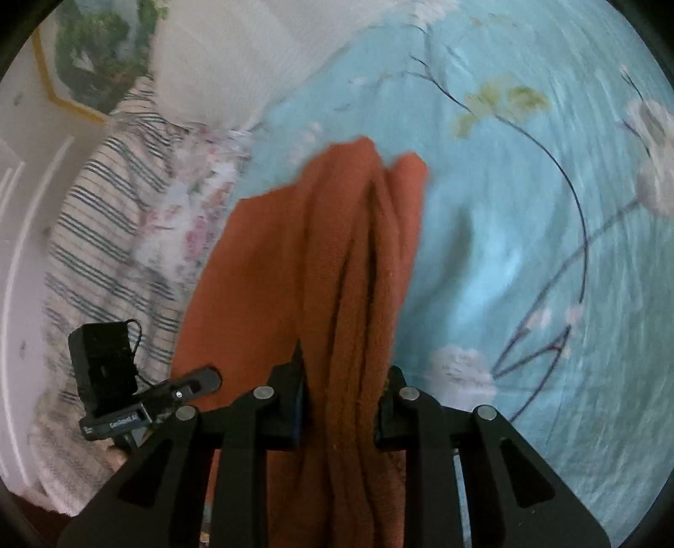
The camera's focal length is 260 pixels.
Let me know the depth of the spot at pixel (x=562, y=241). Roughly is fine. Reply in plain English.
In this image, the depth of the spot at pixel (x=562, y=241) is roughly 7 centimeters.
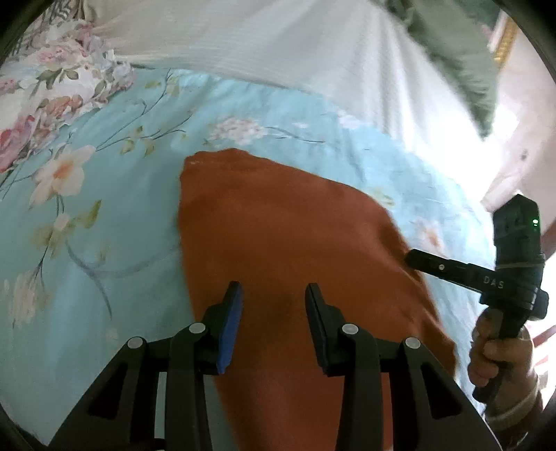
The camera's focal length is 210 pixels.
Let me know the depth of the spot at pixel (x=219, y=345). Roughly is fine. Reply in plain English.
In this image, the depth of the spot at pixel (x=219, y=345) is roughly 7 centimeters.
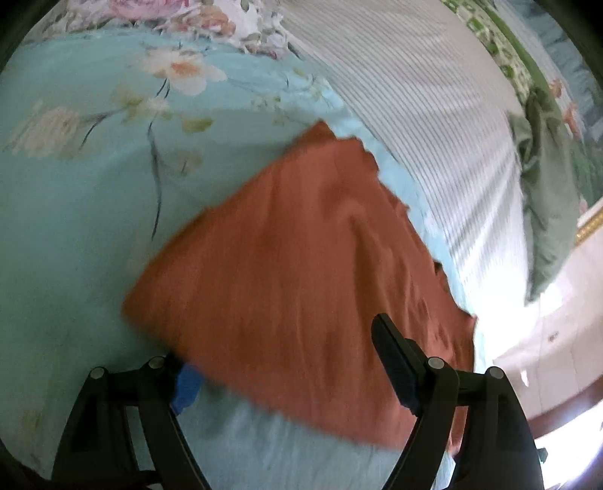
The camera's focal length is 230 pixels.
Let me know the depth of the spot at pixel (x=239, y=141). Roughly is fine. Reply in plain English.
In this image, the depth of the spot at pixel (x=239, y=141) is roughly 17 centimeters.
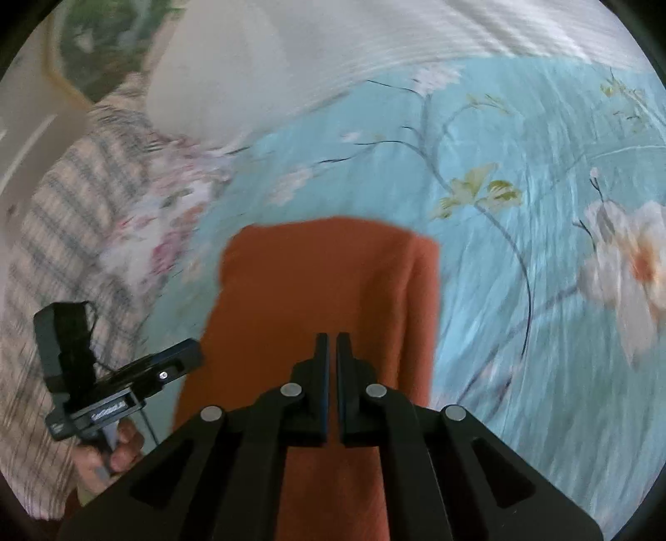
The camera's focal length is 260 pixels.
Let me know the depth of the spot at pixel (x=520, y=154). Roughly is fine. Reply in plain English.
In this image, the depth of the spot at pixel (x=520, y=154) is roughly 14 centimeters.
